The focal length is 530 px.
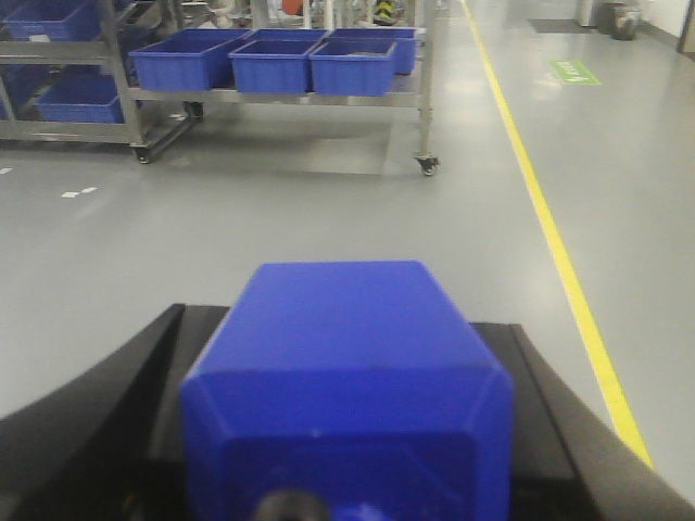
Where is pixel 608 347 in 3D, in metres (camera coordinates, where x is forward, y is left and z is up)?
(1.555, -0.786, -0.329)

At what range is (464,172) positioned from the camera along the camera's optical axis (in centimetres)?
261.0

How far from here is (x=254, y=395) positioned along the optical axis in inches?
2.72

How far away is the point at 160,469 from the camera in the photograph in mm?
80

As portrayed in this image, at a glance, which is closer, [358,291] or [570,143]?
[358,291]

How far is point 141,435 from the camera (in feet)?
0.272

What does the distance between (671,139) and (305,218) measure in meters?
2.044

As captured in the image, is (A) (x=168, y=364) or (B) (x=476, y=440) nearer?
(B) (x=476, y=440)

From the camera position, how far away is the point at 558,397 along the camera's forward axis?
8.6 cm

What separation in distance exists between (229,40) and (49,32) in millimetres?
822

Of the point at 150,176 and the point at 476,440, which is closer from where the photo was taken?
the point at 476,440

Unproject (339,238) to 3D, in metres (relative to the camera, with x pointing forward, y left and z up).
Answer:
(2.121, -0.014, -0.016)

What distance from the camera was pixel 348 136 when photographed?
3083 millimetres

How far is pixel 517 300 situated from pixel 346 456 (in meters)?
1.813

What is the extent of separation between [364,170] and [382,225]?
532mm

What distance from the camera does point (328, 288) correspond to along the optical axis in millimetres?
99

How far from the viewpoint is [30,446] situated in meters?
0.066

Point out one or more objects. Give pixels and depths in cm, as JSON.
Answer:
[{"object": "blue block", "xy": [348, 380], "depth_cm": 7.1}]
